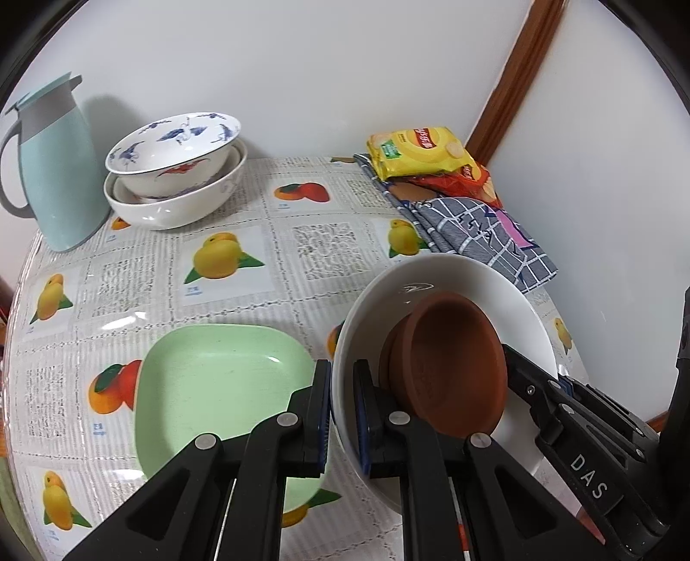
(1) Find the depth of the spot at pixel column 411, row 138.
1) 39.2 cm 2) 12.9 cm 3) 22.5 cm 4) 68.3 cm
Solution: 1
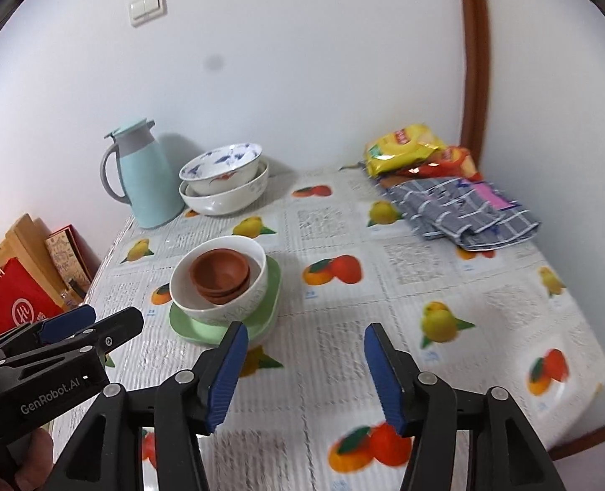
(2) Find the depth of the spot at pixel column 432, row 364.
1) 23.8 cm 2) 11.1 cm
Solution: 1
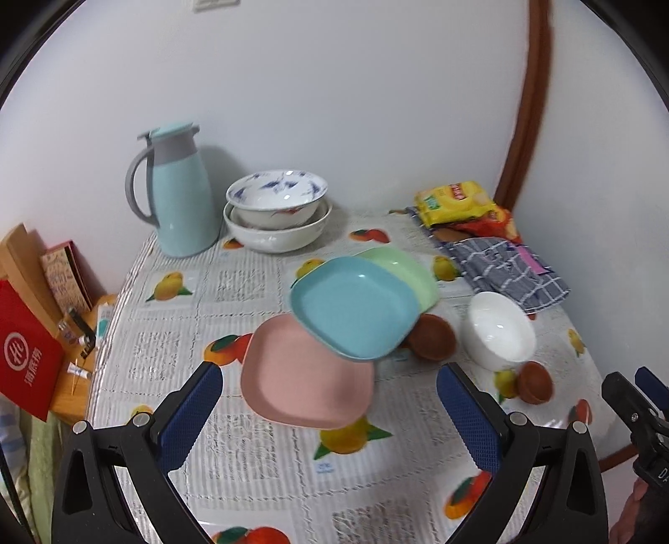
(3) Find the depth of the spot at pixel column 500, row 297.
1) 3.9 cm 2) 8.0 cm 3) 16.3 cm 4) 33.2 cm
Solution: 4
